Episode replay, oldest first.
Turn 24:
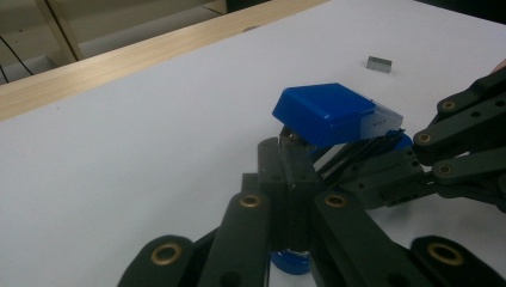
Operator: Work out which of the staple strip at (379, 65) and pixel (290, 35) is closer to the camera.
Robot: staple strip at (379, 65)
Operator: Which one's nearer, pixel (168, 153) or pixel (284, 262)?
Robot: pixel (284, 262)
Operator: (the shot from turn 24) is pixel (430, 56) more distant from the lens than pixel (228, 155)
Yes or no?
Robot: yes
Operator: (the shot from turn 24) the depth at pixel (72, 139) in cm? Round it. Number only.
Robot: 19
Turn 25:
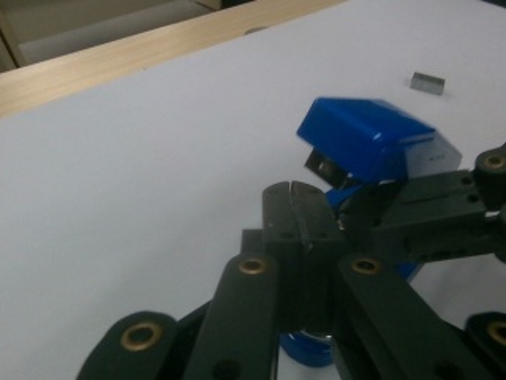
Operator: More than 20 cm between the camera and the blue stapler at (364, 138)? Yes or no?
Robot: no
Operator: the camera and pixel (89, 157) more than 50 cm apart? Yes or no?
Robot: no
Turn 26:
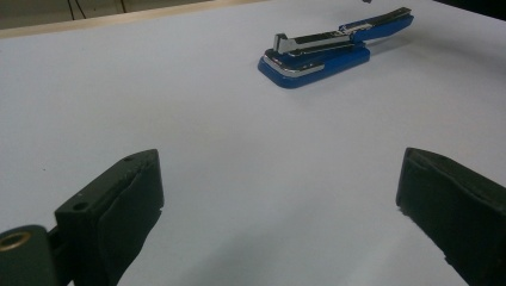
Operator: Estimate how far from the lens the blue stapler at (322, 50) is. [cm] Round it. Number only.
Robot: 27
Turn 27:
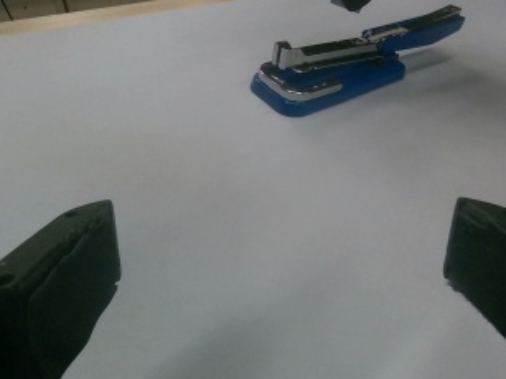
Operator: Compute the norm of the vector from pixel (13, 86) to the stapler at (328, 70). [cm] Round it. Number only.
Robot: 23
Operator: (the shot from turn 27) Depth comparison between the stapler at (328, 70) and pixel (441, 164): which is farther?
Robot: stapler at (328, 70)
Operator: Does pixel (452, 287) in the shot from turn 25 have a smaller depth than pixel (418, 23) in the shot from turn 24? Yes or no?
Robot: yes
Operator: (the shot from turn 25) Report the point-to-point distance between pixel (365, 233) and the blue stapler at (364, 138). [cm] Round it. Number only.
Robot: 3
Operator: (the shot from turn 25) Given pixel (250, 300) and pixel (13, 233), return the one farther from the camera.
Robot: pixel (13, 233)
